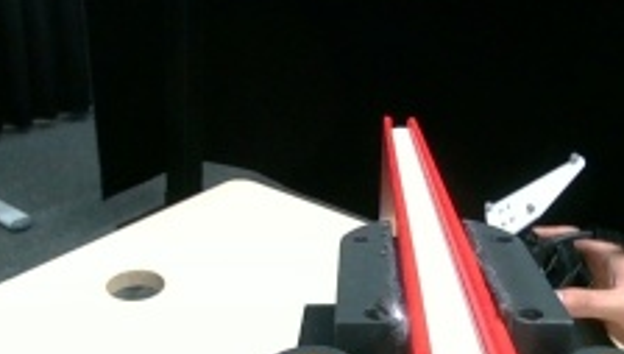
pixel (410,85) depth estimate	59 in
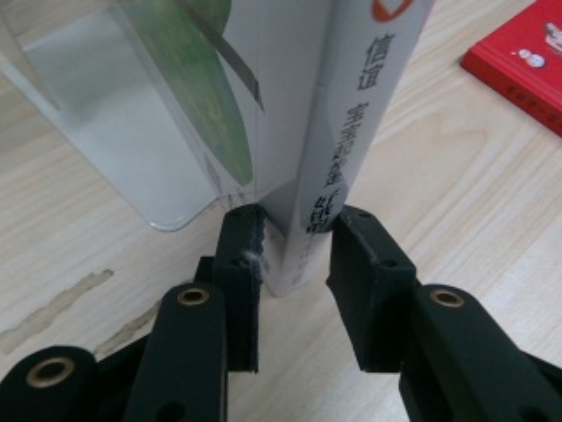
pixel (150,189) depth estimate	6 in
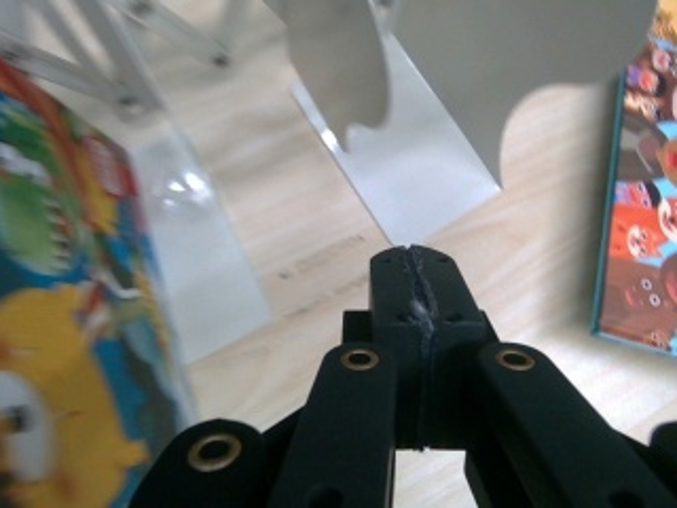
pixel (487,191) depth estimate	12 in
